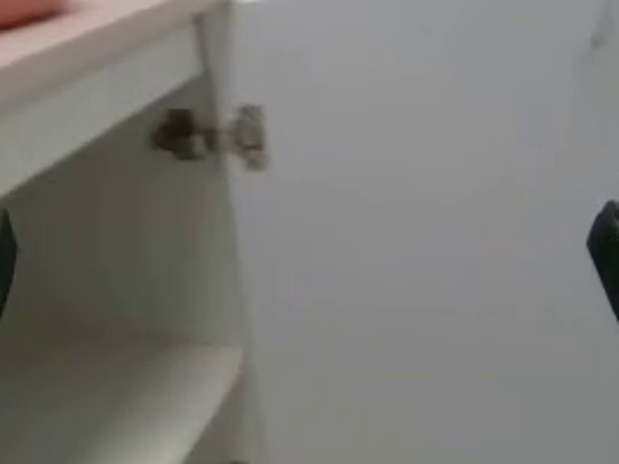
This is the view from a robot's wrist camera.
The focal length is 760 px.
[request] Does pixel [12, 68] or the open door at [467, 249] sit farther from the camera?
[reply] the open door at [467, 249]
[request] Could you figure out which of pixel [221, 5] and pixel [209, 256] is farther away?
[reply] pixel [209, 256]
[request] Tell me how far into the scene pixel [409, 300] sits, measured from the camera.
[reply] 738 millimeters
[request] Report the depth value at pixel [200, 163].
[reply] 695 millimeters
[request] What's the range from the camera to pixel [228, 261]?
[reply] 734 millimeters
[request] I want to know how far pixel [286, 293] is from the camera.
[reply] 742 millimeters
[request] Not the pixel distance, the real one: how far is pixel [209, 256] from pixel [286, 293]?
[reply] 83 millimeters
